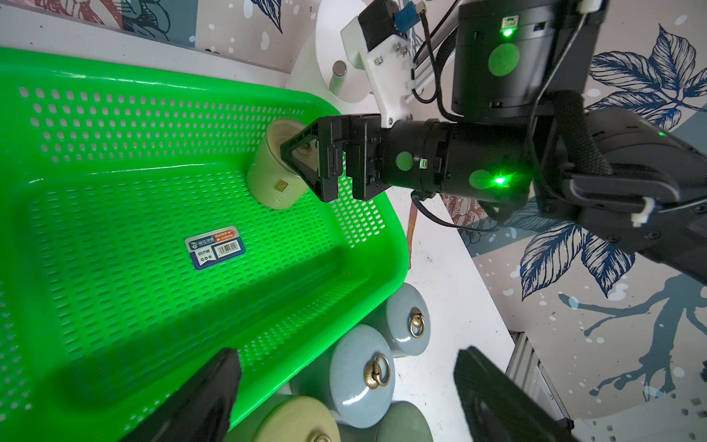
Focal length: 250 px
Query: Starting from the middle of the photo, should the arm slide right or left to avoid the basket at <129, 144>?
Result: right
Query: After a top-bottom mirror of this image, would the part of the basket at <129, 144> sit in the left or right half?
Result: left
